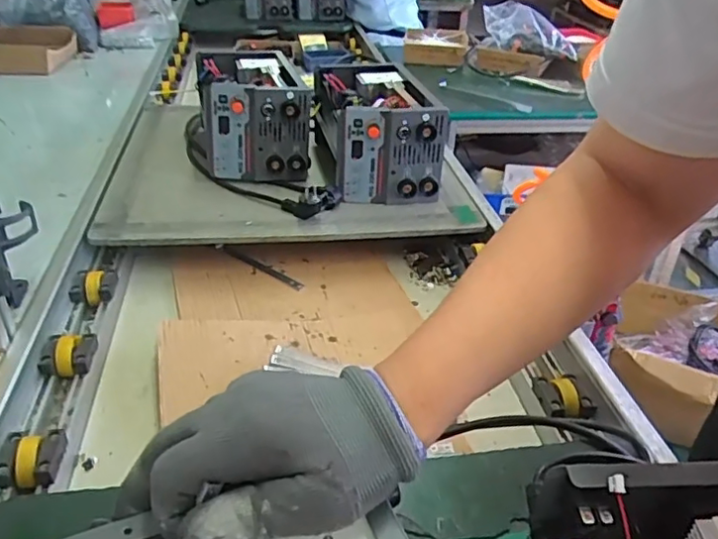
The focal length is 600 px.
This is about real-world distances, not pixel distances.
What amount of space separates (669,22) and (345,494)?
258mm

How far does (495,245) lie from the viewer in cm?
35.7

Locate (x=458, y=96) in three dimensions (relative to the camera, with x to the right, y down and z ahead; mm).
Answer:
(237, -414, 1433)

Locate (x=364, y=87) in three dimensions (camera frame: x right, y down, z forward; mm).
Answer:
(10, -315, 1036)

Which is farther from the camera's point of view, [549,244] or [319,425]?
[549,244]

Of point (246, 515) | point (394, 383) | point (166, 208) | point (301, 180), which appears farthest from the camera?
point (301, 180)

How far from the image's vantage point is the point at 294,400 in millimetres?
285

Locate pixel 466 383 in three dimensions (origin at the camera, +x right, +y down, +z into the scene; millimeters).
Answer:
(57, 60, 315)

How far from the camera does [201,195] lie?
37.83 inches

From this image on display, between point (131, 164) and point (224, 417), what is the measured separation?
0.873 metres

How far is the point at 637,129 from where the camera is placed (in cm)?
30.9

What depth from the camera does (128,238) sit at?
33.34 inches

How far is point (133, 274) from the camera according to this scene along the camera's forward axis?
0.859 meters

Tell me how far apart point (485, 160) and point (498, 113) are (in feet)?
1.352

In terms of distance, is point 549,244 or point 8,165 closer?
point 549,244

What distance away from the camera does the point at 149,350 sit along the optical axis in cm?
76.6

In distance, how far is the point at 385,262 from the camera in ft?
3.135

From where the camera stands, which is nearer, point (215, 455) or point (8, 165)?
point (215, 455)

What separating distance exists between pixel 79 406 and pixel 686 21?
640 millimetres

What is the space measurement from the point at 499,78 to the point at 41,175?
1.124 m

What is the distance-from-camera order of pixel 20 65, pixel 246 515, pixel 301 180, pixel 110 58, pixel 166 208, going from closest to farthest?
pixel 246 515 < pixel 166 208 < pixel 301 180 < pixel 20 65 < pixel 110 58

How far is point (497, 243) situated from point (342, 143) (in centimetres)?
59.3

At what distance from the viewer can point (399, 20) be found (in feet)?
7.102
